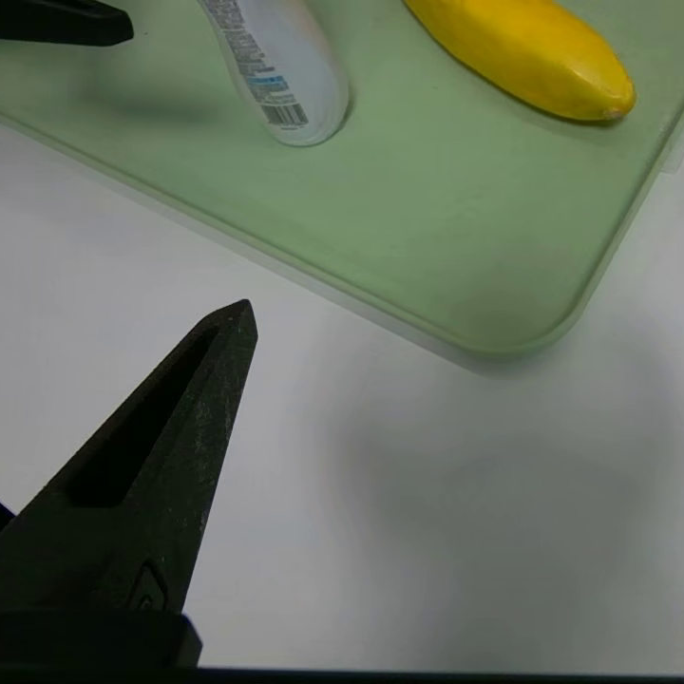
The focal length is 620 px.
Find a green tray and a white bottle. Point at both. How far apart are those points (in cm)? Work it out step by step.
Green tray: pixel (453, 212), depth: about 26.0 cm
White bottle: pixel (289, 77), depth: about 25.0 cm
Difference in the image plane: about 8.5 cm
Depth difference = 26.0 - 25.0 = 1.0 cm
Straight-line distance = sqrt(difference in the image plane^2 + depth difference^2) = sqrt(8.5^2 + 1.0^2) = 8.6 cm
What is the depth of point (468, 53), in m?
0.270
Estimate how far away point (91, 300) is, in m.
0.282
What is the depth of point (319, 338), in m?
0.253
